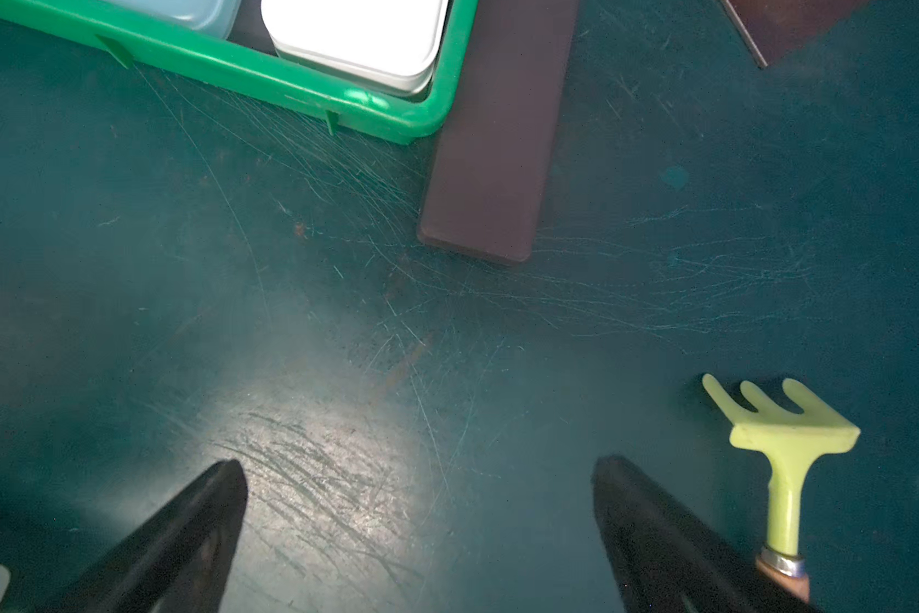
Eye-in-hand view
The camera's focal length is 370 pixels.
How far is the box located at <228, 62> from the end of the gripper fingers? In centimetres, please.
Approx. 18.3 cm.
